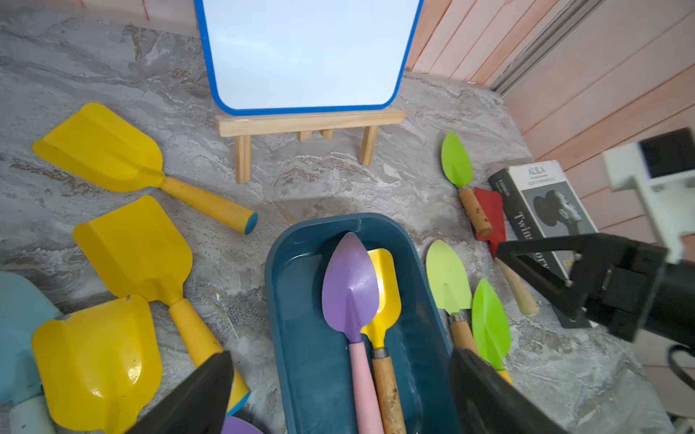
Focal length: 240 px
The purple shovel near (351, 286) sits 18.7 cm from the gripper's fingertips.
The yellow shovel near (95, 145) sits 31.2 cm from the gripper's fingertips.
The red shovel near (488, 198) sits 43.8 cm from the gripper's fingertips.
